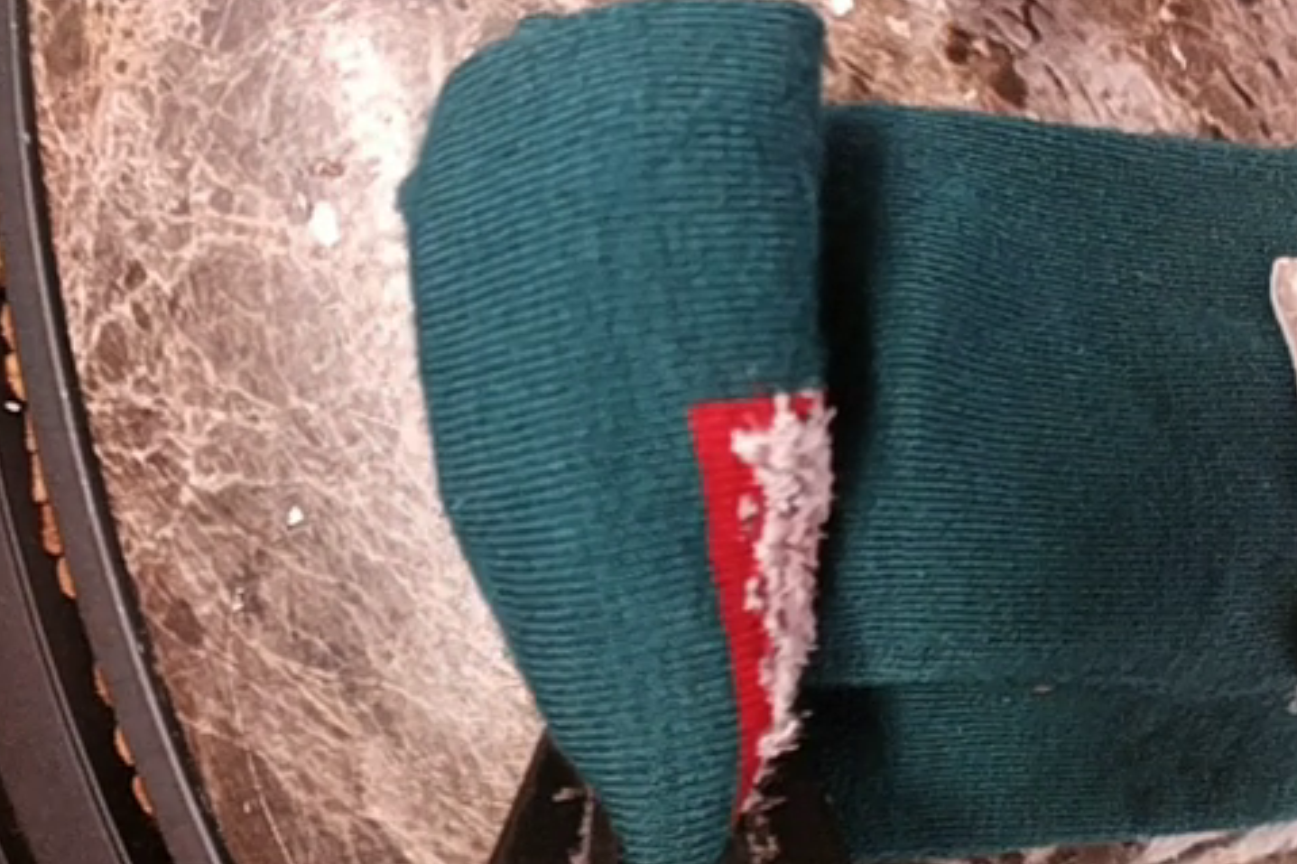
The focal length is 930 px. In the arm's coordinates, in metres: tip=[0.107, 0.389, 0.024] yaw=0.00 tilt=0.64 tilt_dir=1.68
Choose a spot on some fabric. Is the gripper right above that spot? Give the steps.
Fabric: pixel (1076, 548)
Spot straight below the gripper: (672, 720)
Offset right in the picture ≈ 0.037 m
Offset up in the picture ≈ 0.016 m
Picture right, in the arm's axes = (cos(yaw), sin(yaw)) = (cos(0.00), sin(0.00)) = (1.000, 0.000)
Picture up, in the arm's axes = (-sin(yaw), cos(yaw)) = (0.000, 1.000)
Move = offset right * picture right + offset up * picture up = 0.037 * (1.000, 0.000) + 0.016 * (0.000, 1.000) = (0.037, 0.016) m
Goal = tip + move = (0.107, 0.389) + (0.037, 0.016) = (0.144, 0.405) m
Length of the move = sqrt(0.037^2 + 0.016^2) = 0.040 m
Lined up (within 0.02 m)? 0.040 >= 0.02, so no
